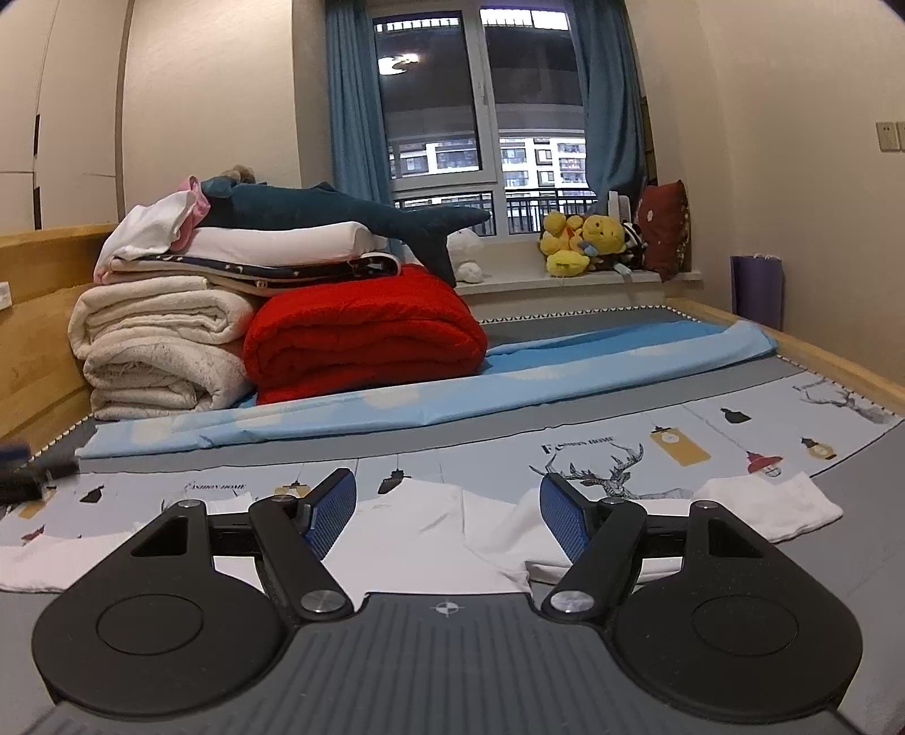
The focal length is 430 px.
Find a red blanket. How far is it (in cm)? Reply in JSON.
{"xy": [331, 338], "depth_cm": 93.1}
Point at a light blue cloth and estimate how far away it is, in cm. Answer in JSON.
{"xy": [422, 404], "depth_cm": 86.0}
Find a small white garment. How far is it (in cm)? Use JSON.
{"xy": [146, 230], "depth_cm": 89.2}
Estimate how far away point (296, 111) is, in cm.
125.8
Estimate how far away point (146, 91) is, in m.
1.098
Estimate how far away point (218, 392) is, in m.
0.904
